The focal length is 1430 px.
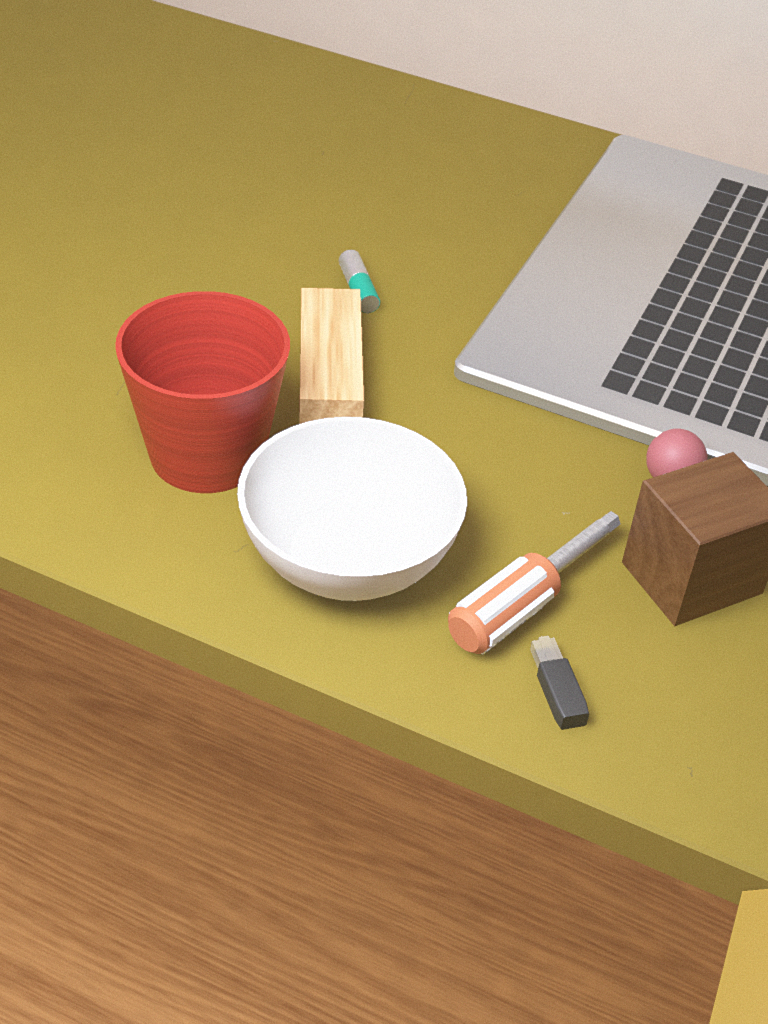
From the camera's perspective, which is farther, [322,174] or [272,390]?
[322,174]

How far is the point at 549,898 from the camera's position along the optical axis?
145.1 cm

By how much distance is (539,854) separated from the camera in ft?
4.879

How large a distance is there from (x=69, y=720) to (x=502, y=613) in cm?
98.7

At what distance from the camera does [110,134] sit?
1.026 m

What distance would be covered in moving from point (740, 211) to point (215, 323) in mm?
408

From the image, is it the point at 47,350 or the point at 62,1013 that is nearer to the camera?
the point at 47,350

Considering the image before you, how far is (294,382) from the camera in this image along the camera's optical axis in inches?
33.09

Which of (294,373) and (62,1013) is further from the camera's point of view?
(62,1013)

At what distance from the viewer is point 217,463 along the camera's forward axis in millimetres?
750

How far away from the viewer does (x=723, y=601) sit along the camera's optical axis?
726 mm

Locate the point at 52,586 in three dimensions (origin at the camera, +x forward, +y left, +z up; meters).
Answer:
(0.727, 0.169, -0.038)

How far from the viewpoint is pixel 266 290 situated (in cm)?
90.3

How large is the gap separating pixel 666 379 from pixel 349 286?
0.682ft

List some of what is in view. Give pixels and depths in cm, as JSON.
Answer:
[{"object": "battery", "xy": [359, 280], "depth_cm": 89.3}, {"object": "bowl", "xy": [351, 506], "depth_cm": 76.0}]

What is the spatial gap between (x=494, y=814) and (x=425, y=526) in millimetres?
844

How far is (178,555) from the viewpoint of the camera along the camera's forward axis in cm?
73.6

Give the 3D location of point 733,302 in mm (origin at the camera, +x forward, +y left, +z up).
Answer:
(902, -221, 132)
